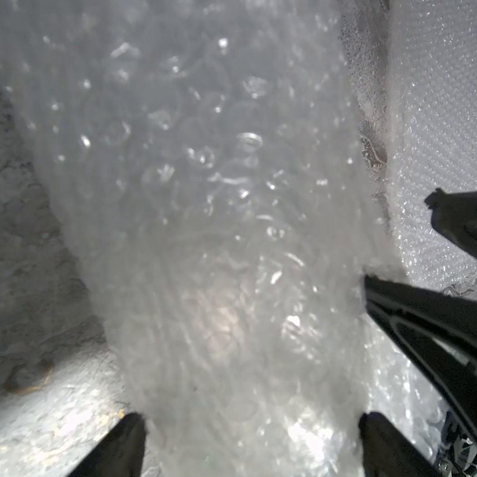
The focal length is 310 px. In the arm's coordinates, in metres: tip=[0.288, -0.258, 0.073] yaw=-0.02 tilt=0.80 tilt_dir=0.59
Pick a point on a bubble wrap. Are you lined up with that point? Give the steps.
Bubble wrap: at (455, 77)
Spot straight below the gripper: (171, 373)
Error right in the image ~ 0.294 m
Error up in the image ~ 0.211 m
Image right, in the arm's axes = (cos(yaw), sin(yaw)) = (cos(-0.02), sin(-0.02)) = (1.000, -0.020)
Image up, in the arm's axes = (-sin(yaw), cos(yaw)) = (0.020, 1.000)
Move = error right * image right + error up * image up = 0.294 * (1.000, -0.020) + 0.211 * (0.020, 1.000) = (0.298, 0.205) m
Goal = tip + move = (0.288, -0.258) + (0.298, 0.205) = (0.586, -0.053) m
Distance to move = sqrt(0.298**2 + 0.205**2) = 0.362 m
Lined up (within 0.02 m)? 0.362 >= 0.02, so no
